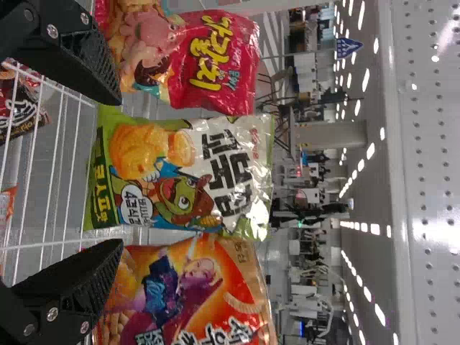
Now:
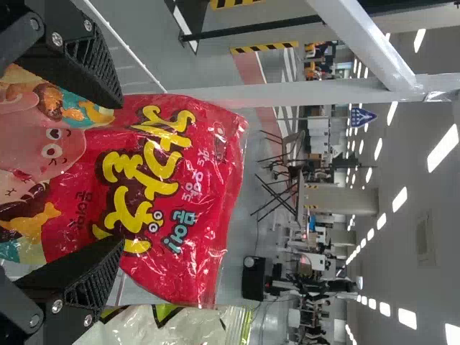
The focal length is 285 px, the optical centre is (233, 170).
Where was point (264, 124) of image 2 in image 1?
hidden
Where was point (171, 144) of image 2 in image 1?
[224, 33]
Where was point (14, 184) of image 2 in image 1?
[157, 55]
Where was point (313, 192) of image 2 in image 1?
[304, 131]
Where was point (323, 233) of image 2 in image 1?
[315, 169]
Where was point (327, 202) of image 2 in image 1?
[318, 138]
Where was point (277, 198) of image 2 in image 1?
hidden
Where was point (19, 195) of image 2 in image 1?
[157, 61]
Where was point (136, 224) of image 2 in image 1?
[212, 76]
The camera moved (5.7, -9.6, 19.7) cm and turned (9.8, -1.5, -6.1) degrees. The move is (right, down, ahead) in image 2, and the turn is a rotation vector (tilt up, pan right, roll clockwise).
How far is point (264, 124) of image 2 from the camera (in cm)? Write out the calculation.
Same point in image 1: hidden, so can't triangulate
Depth ≈ 472.4 cm
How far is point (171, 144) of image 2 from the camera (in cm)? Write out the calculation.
Same point in image 1: (224, 33)
Lens distortion: small
Corrected for the turn = (224, 33) rotated by (-9.8, 1.5, 6.1) degrees = (243, 89)
Disparity in x = 243 - 171 = 72 px
Pixels from centre = 243 - 233 = 10 px
Depth = (focal length × move right - pixels from centre × move ahead) / disparity = (285 × 5.7 - 10 × 19.7) / 72 = (1624.5 - 197) / 72 = 1427.5 / 72 = 19.8 cm
